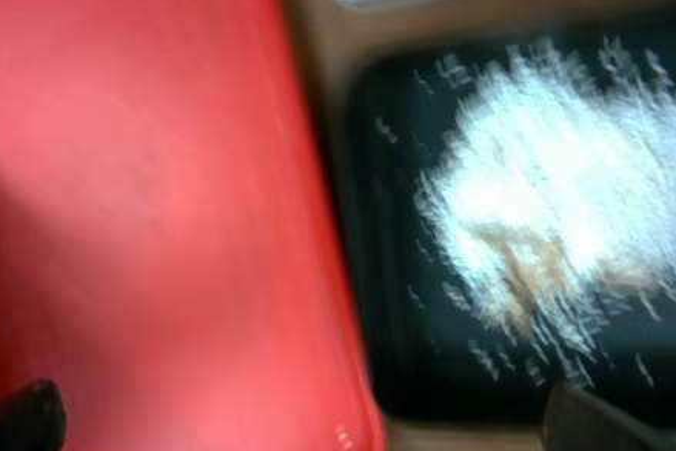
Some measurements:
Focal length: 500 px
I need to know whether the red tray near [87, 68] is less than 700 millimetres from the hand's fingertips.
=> yep
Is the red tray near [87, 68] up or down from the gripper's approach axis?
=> up
